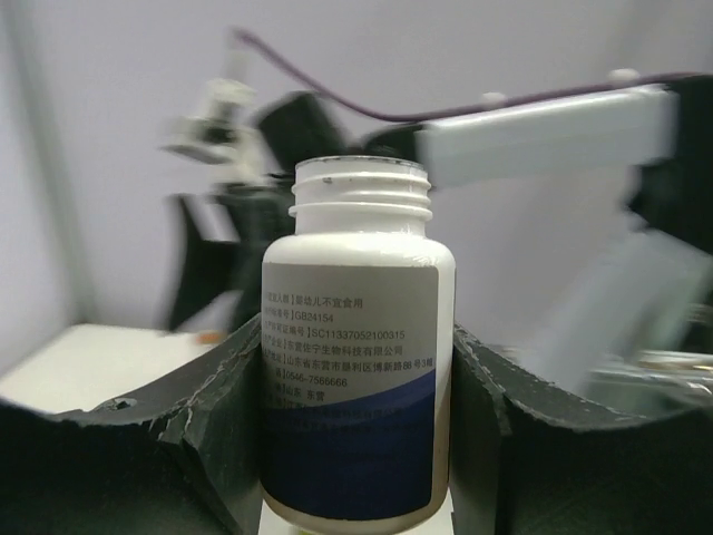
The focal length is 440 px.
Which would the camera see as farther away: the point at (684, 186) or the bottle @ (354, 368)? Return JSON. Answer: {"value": "point at (684, 186)"}
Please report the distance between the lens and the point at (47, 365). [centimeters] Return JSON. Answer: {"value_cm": 69.6}
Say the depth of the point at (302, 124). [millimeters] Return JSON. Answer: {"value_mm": 379}
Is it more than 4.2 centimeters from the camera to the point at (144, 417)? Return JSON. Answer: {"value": true}
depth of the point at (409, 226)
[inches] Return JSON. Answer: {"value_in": 4.0}
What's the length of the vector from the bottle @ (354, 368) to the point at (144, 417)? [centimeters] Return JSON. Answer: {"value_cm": 4.2}
